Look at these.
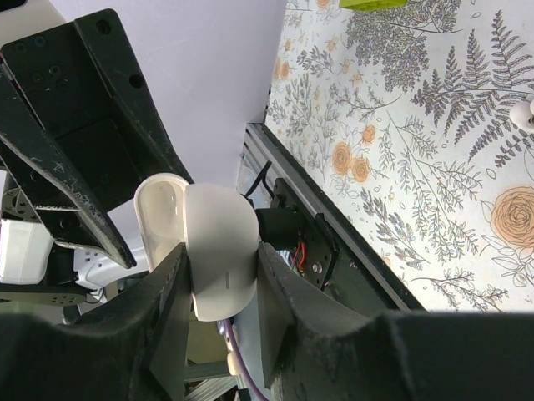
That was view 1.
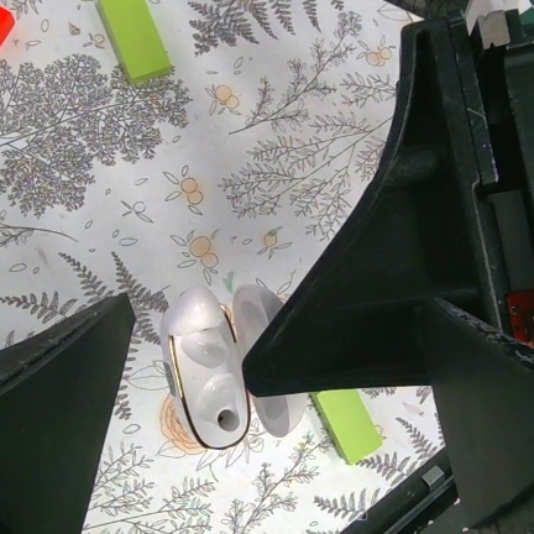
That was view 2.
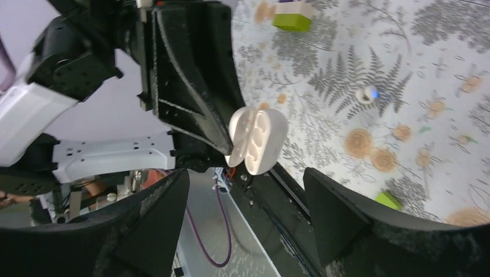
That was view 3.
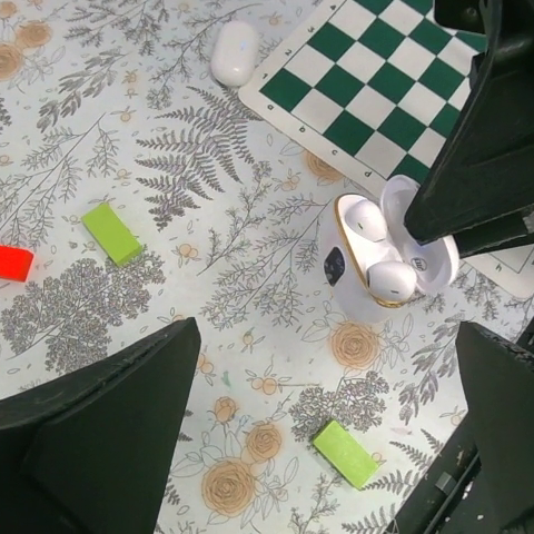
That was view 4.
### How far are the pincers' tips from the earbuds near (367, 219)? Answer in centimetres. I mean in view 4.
Looks like 5.7 centimeters.

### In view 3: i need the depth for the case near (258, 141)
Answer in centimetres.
Looks like 20.9 centimeters.

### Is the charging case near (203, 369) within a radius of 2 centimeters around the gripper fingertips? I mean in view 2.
no

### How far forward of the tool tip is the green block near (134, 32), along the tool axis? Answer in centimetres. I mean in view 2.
20.2 centimeters from the fingertips.

